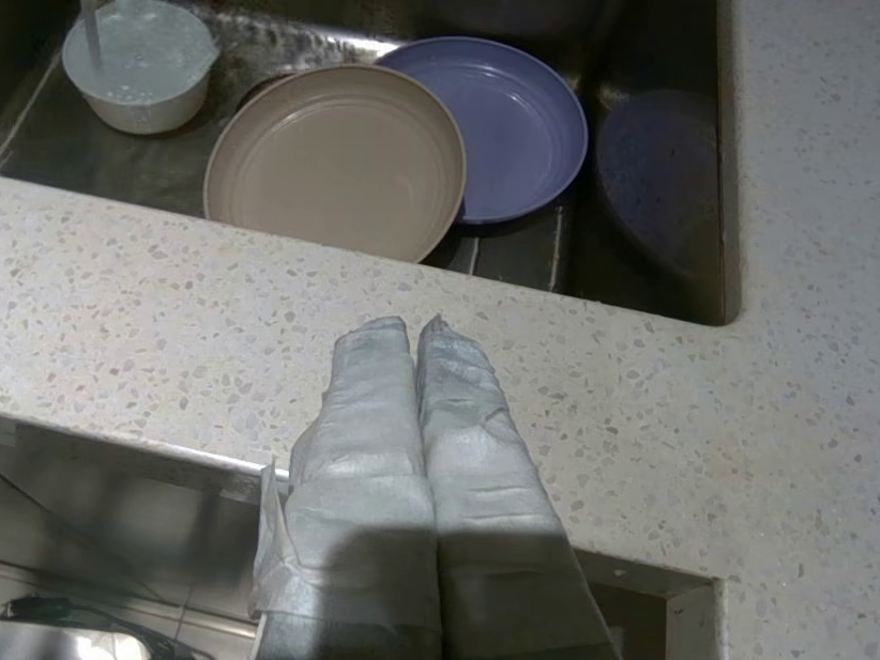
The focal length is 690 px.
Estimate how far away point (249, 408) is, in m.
0.24
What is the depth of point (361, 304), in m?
0.26
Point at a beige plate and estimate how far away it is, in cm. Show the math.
Pixel: (336, 172)
Endpoints: (225, 129), (464, 179)
Size in pixels = √((464 − 225)² + (179 − 129)²) = 244 px
Actual size ≈ 18.5 cm
Depth = focal length × actual size / size in pixels = 690 × 18.5 / 244 = 52.3 cm
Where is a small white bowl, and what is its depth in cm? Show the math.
Pixel: (147, 92)
Endpoints: (64, 41), (206, 86)
Size in pixels = √((206 − 64)² + (86 − 41)²) = 149 px
Actual size ≈ 11.8 cm
Depth = focal length × actual size / size in pixels = 690 × 11.8 / 149 = 54.6 cm
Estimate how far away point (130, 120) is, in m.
0.54
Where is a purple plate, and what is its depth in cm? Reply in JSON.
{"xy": [507, 97], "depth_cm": 56.4}
